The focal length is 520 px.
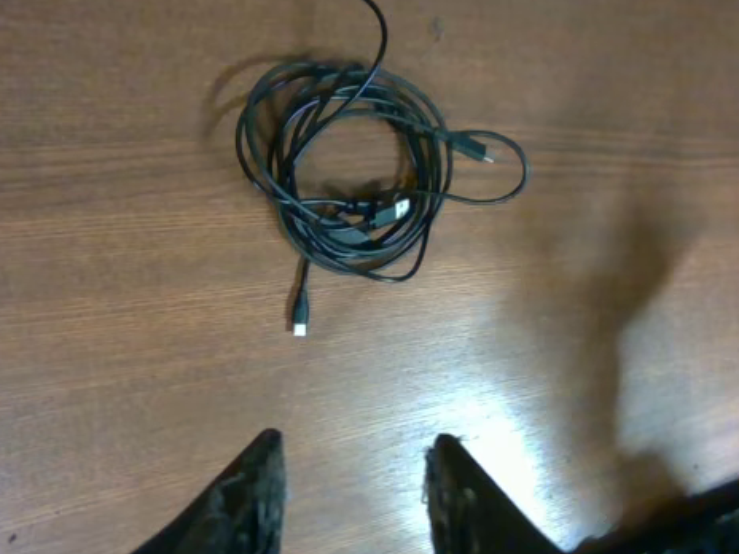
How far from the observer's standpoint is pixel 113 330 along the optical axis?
0.29m

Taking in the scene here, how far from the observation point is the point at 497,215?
386 millimetres

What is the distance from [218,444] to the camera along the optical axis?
0.32 meters

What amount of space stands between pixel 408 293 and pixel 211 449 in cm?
16.2

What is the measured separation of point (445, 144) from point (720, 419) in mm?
398

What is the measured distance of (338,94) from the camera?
0.32 m

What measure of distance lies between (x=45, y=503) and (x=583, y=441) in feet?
1.27

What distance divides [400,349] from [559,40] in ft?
0.88

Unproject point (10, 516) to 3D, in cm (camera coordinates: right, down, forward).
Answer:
(-19.4, 13.0, 27.7)

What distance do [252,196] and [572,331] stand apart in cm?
27.5

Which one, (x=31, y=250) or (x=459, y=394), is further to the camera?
(x=459, y=394)

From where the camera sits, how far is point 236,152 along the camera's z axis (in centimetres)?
29.8

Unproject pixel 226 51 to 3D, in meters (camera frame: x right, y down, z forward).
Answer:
(-0.085, -0.134, 0.307)

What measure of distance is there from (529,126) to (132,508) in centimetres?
37.3

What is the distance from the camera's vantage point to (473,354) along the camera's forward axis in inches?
15.15

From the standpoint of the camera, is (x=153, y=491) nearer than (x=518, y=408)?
Yes

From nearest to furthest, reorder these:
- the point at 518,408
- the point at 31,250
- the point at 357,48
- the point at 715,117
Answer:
the point at 31,250, the point at 357,48, the point at 518,408, the point at 715,117

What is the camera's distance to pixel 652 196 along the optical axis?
1.465 feet

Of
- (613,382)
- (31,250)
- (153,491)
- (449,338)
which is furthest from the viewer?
(613,382)

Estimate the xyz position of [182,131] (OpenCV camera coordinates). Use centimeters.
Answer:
(-10.9, -8.5, 30.0)

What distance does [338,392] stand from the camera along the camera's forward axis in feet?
1.13

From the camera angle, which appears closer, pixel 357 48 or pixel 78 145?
pixel 78 145

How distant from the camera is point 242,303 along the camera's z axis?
31.8cm
